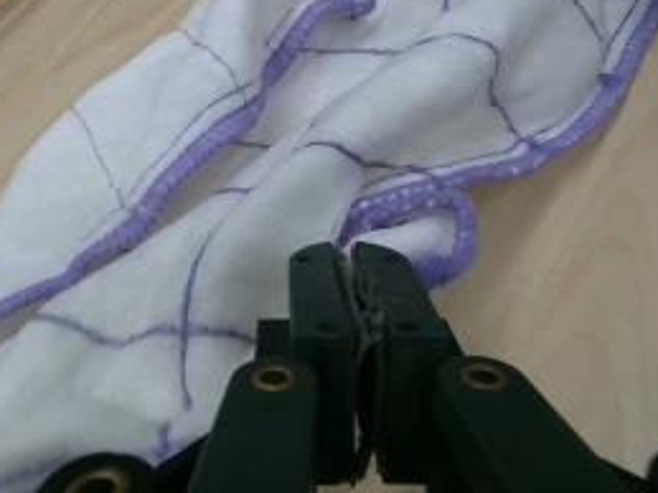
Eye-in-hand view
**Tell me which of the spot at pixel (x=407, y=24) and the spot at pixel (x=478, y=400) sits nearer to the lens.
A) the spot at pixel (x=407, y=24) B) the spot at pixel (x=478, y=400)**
B)

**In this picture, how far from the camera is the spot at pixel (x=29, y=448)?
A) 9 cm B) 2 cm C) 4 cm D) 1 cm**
A)

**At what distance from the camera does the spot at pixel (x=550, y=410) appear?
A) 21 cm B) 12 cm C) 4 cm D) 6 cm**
D)

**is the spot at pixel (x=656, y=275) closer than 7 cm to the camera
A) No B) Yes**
A)

